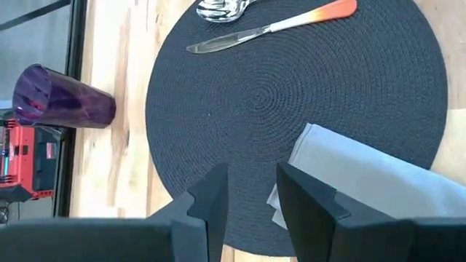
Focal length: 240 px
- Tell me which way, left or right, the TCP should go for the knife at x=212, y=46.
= left
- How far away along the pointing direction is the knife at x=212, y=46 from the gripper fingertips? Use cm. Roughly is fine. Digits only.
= 27
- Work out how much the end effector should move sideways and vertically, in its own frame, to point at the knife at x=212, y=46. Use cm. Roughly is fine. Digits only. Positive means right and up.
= [-4, 6]
